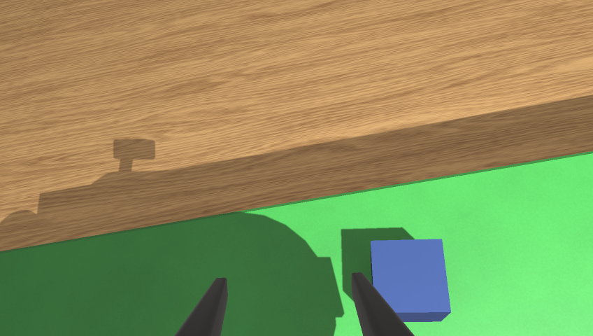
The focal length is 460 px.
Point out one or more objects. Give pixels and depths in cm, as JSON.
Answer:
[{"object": "cube", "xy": [412, 278], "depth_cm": 17.0}]

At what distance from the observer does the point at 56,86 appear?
4.724ft

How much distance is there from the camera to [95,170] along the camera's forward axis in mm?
1285

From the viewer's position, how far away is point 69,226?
122.0 cm

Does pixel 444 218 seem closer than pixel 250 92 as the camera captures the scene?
Yes

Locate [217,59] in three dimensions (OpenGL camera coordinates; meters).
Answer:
(-0.239, 0.330, -1.392)

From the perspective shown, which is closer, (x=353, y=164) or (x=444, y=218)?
(x=444, y=218)

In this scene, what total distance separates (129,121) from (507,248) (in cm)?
129.4

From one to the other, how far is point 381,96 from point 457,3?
15.43 inches

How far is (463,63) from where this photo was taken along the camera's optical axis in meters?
1.260

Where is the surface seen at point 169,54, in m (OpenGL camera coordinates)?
(-0.395, 0.354, -1.429)

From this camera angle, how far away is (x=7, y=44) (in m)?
1.553

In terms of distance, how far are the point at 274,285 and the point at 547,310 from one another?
11.2cm

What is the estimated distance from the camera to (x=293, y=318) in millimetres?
196

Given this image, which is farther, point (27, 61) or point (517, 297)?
point (27, 61)

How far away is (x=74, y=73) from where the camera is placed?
145.2 cm

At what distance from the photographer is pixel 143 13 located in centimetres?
152.2

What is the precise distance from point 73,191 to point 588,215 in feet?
4.270
